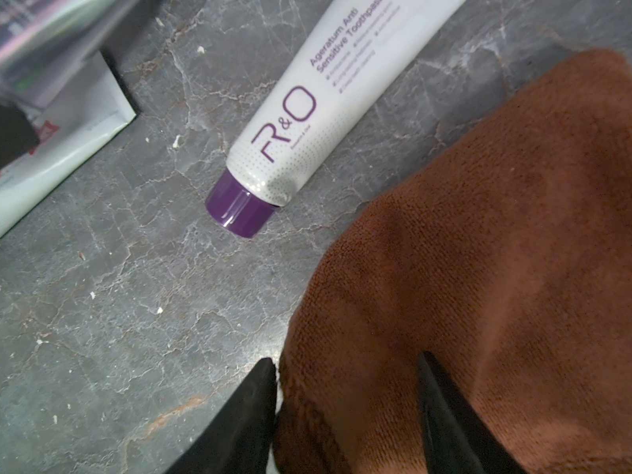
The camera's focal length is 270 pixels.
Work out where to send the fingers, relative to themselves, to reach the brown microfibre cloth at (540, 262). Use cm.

right: 7.4, up: 3.3, forward: 2.4

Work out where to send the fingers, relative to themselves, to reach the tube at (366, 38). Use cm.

right: 0.8, up: 10.4, forward: 6.2

